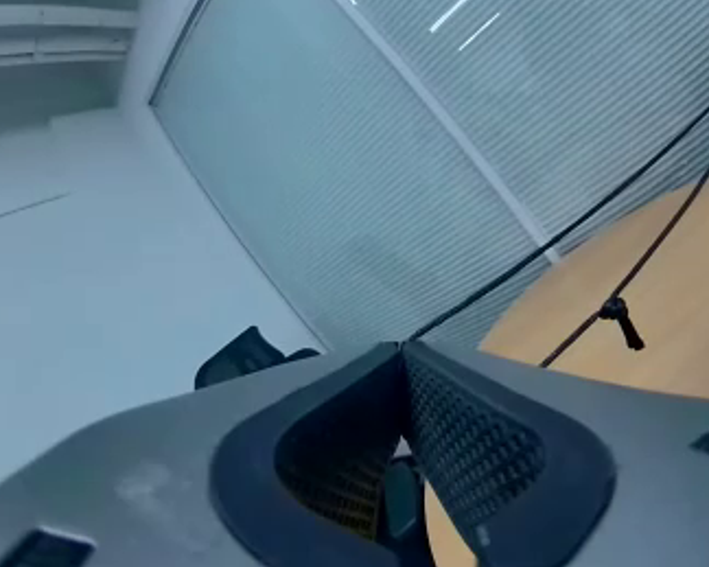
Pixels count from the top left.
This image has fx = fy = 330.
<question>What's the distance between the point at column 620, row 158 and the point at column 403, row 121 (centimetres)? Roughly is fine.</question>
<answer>about 66 centimetres</answer>
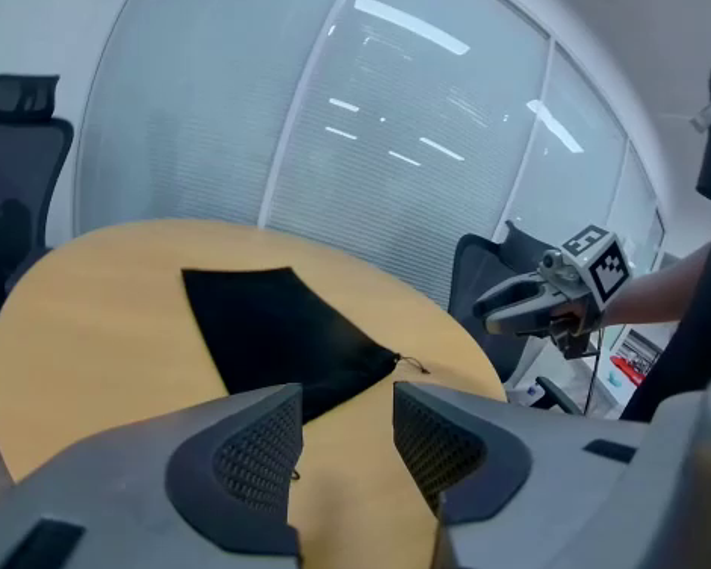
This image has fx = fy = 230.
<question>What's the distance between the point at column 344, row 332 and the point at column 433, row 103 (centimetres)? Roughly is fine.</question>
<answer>about 102 centimetres</answer>
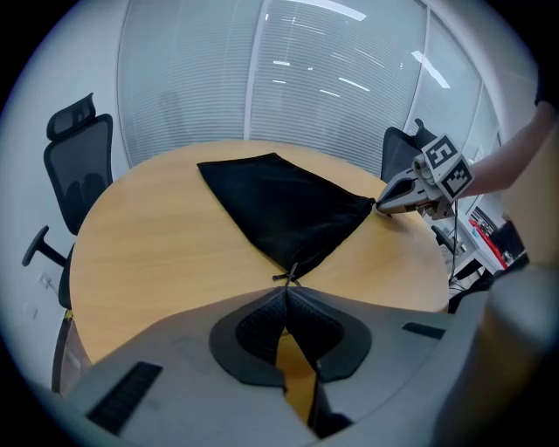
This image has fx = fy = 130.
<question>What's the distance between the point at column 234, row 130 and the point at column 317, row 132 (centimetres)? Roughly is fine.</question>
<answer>about 52 centimetres</answer>
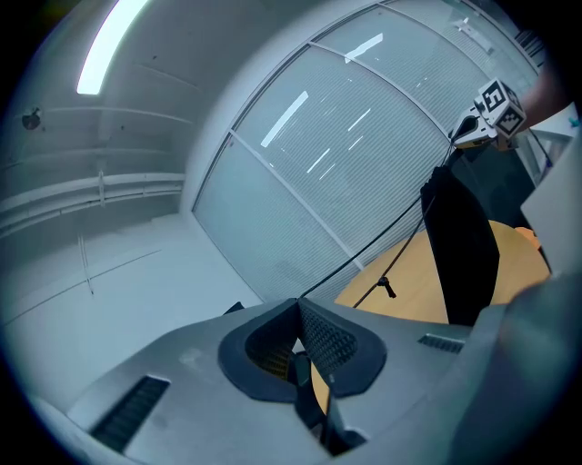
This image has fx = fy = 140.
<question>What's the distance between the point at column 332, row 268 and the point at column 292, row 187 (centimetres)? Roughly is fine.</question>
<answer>about 71 centimetres</answer>
